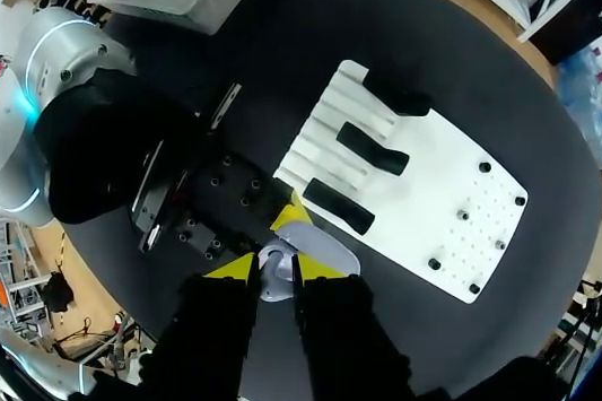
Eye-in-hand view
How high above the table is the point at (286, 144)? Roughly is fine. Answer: The point at (286, 144) is 0 mm above the table.
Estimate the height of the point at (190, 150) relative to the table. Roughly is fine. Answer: Relative to the table, the height of the point at (190, 150) is 127 mm.
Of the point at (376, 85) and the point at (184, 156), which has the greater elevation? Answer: Of the point at (376, 85) and the point at (184, 156), the point at (184, 156) is higher.
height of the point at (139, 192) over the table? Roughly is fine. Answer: Relative to the table, the height of the point at (139, 192) is 133 mm.
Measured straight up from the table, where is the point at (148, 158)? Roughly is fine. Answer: The point at (148, 158) is 135 mm above the table.
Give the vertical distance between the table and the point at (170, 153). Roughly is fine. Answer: Measured up from the table, the point at (170, 153) is at 130 mm.
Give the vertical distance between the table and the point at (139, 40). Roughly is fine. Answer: Measured up from the table, the point at (139, 40) is at 0 mm.
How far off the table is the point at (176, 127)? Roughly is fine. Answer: Measured up from the table, the point at (176, 127) is at 129 mm.
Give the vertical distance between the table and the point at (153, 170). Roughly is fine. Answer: Relative to the table, the height of the point at (153, 170) is 133 mm.
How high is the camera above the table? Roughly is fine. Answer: The lens's height over the table is 242 mm.
